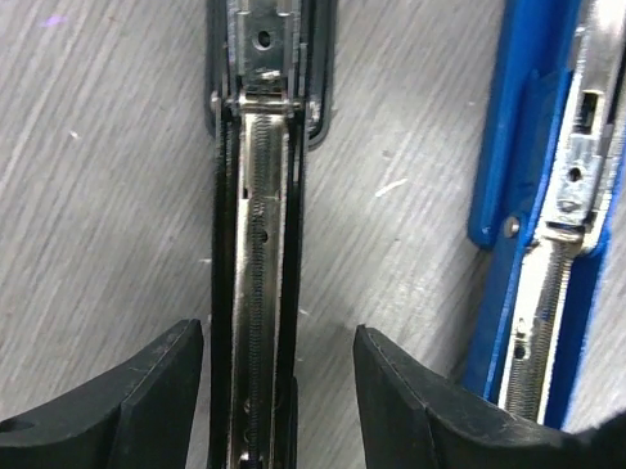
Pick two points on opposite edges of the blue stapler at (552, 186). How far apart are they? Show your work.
Actual size: about 3.7 cm
Endpoints: (478, 173), (616, 198)
Size in the image = sqrt((616 - 478)^2 + (198 - 173)^2) = 140 px
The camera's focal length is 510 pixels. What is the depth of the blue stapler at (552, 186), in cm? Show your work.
Depth = focal length * actual size / size in the image = 510 * 3.7 / 140 = 13.5 cm
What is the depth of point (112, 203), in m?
0.157
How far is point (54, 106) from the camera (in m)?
0.153
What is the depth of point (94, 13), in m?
0.150
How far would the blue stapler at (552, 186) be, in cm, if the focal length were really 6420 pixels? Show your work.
Depth = focal length * actual size / size in the image = 6420 * 3.7 / 140 = 169.7 cm
